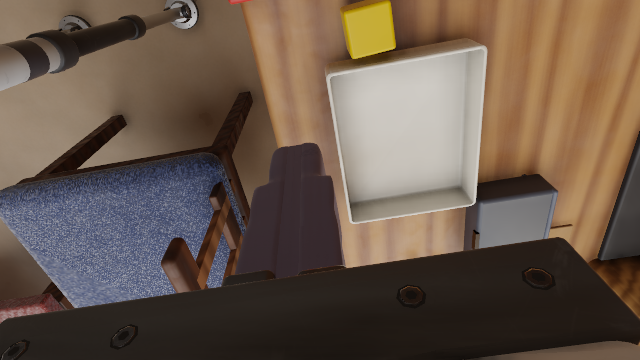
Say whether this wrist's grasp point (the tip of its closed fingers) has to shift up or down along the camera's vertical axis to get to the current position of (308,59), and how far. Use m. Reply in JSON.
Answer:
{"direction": "up", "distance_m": 0.142}

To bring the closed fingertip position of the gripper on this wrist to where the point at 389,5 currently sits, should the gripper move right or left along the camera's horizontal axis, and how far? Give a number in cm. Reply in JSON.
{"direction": "right", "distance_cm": 8.0}

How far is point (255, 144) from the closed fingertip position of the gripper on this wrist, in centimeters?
117.7

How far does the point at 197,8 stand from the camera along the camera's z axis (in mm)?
1045

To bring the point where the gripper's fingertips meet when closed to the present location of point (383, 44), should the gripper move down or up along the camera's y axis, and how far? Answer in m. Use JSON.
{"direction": "up", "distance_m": 0.139}

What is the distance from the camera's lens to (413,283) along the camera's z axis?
0.198ft

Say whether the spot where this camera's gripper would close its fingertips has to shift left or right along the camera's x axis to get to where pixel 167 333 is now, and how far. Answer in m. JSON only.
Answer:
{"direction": "left", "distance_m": 0.018}

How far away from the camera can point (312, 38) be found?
0.417 m

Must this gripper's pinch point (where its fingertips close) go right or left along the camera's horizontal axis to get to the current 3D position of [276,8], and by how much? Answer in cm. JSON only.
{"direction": "left", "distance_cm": 4.1}

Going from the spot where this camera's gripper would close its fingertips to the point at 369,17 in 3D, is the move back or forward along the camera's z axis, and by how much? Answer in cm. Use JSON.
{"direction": "forward", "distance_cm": 20.9}

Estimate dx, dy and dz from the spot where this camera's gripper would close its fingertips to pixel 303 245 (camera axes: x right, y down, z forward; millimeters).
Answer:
(4, 24, -61)

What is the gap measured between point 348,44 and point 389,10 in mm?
53

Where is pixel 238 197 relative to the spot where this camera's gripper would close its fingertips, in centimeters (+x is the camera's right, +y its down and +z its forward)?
(-18.9, 4.9, 69.5)

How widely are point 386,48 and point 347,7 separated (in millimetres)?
61

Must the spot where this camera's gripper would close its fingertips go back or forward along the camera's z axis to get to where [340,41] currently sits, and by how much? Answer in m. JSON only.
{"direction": "forward", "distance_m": 0.268}

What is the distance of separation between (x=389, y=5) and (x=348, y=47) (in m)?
0.061

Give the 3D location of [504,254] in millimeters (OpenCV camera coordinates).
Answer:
(33, 13, 62)

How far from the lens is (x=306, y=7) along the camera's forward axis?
0.400 meters

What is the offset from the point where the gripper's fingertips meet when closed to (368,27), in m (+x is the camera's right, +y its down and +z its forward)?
(0.060, -0.154, 0.214)

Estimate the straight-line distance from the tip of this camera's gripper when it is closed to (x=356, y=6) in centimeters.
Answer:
28.2
